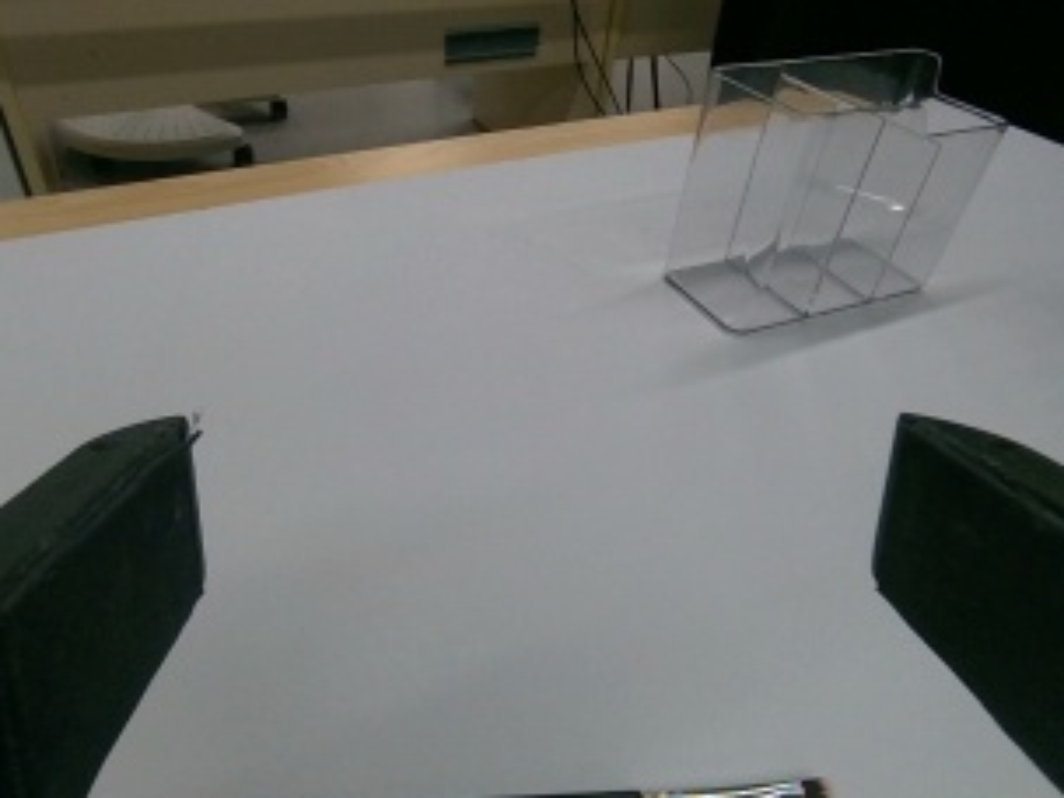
Input: For a 23 cm opening, is the organizer @ <827, 194> narrow enough?
Output: yes
Input: How far is the organizer @ <827, 194> from me, looking through this camera? Use a full sentence.
Output: The organizer @ <827, 194> appears at a camera distance of 30.4 cm.
